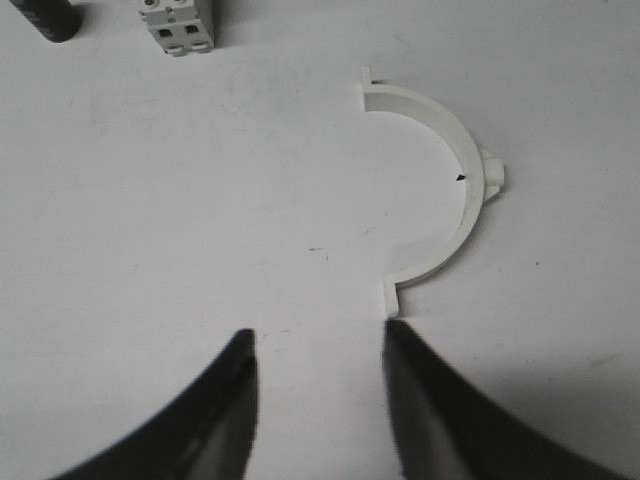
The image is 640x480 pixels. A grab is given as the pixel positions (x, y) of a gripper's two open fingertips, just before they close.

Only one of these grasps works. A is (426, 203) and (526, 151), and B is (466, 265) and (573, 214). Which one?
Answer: A

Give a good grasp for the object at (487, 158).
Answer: [[445, 181], [518, 174]]

